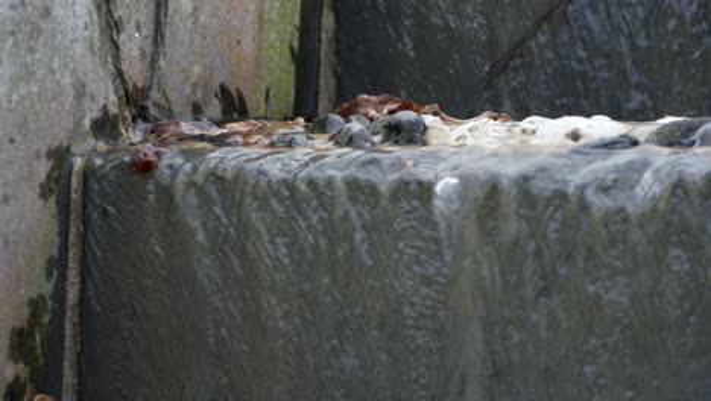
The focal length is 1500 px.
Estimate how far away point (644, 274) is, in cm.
108.1
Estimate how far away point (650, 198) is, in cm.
107.4
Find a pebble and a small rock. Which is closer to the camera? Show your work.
Pebble: pixel (400, 128), depth ≈ 140.1 cm
Small rock: pixel (613, 143), depth ≈ 116.1 cm
Comparison: 116.1 < 140.1
Closer to the camera: small rock
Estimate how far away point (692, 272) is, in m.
1.063
